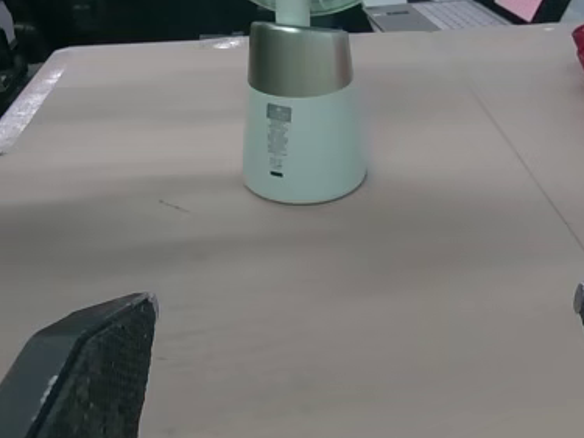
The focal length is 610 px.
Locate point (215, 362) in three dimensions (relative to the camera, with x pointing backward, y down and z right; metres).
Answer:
(-0.277, 0.065, -0.035)

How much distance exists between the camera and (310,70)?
361mm

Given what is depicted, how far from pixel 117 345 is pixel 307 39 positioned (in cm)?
29.7

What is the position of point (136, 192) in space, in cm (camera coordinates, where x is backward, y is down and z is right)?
(-40.9, -1.7, -10.3)

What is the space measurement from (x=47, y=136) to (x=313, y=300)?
0.954 ft

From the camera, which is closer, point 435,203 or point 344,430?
point 344,430

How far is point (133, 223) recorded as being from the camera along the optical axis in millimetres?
378

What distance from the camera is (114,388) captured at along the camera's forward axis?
81 mm

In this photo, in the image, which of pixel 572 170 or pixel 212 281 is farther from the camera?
pixel 572 170

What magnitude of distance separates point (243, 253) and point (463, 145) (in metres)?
0.198

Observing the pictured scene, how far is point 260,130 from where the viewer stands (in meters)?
0.383

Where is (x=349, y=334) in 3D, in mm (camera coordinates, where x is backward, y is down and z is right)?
(-289, 55, 27)

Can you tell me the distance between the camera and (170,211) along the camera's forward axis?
0.389 meters

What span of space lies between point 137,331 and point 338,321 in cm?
21.2

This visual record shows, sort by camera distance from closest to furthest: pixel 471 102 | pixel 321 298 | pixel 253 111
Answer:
pixel 321 298 → pixel 253 111 → pixel 471 102

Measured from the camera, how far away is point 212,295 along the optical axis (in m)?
0.317

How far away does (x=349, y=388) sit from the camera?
260mm

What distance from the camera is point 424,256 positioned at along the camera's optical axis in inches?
13.36

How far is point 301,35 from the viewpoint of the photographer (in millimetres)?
352

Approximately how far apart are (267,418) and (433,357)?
81 millimetres

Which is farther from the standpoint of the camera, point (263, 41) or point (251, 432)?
point (263, 41)

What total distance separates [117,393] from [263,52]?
11.92 inches

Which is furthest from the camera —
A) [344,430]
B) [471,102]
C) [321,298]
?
[471,102]
